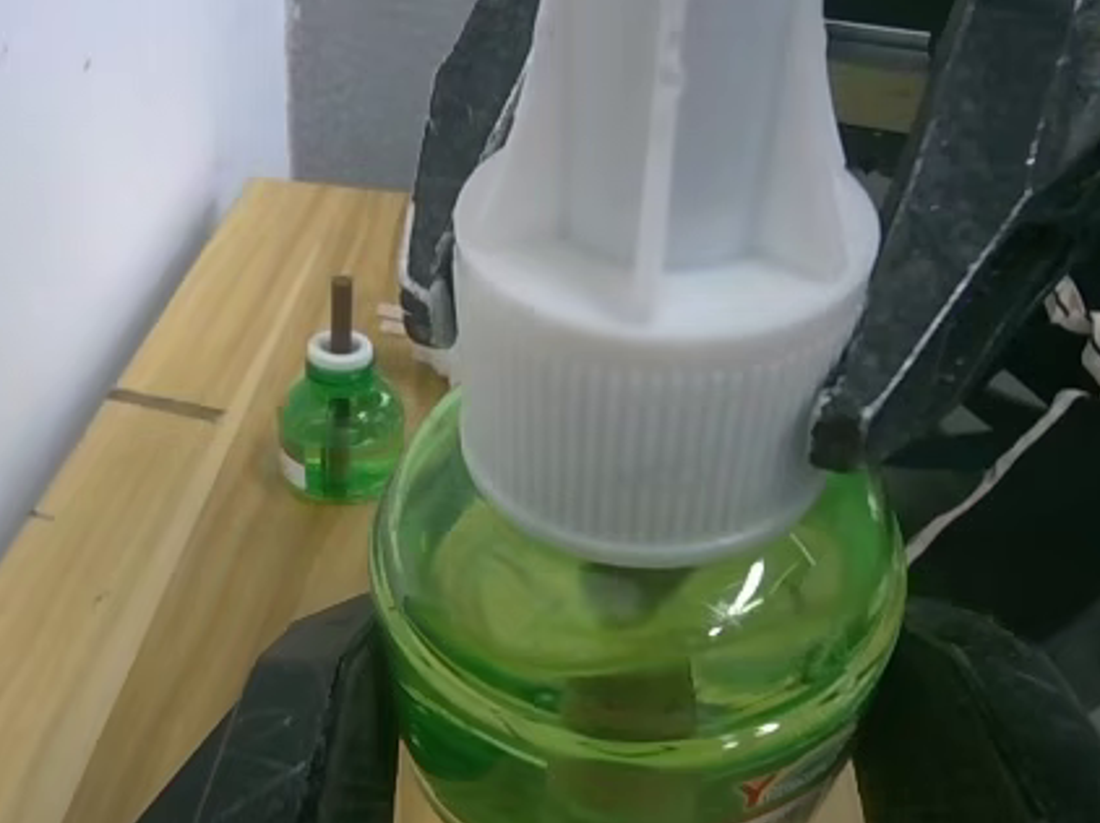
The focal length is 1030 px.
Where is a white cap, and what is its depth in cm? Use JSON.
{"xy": [671, 238], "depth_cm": 5.6}
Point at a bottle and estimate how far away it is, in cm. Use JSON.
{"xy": [340, 415], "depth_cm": 34.7}
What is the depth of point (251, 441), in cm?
38.4
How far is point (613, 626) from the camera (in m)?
0.069
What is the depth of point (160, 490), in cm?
35.7
